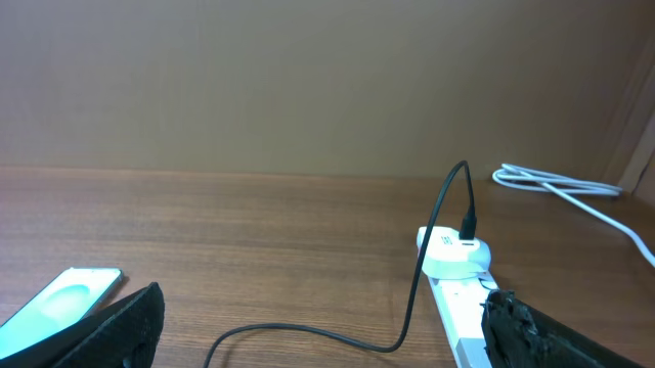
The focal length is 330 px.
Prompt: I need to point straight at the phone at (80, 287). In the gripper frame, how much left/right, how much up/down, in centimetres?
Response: left by 25.7 centimetres, down by 17.2 centimetres

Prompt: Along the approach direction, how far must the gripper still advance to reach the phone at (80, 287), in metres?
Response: 0.194 metres

